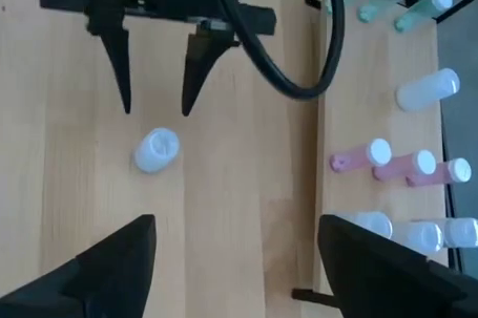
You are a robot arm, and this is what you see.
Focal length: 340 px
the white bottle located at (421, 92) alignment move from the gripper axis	Right: 25.9 centimeters, then up: 0.7 centimeters
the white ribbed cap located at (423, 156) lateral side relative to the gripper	Right
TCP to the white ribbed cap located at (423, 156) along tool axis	24.4 centimeters
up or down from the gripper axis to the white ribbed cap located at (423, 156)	Down
